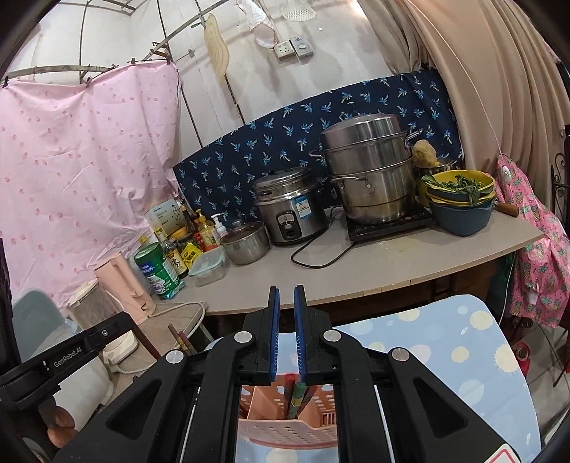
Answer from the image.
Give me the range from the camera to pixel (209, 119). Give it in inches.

Looks like 40.6 inches.

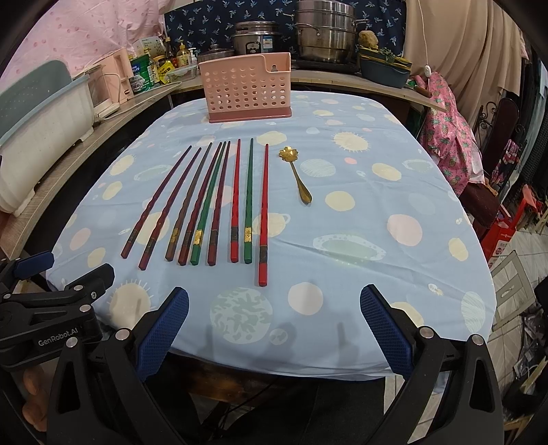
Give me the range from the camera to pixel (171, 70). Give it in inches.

Looks like 31.0 inches.

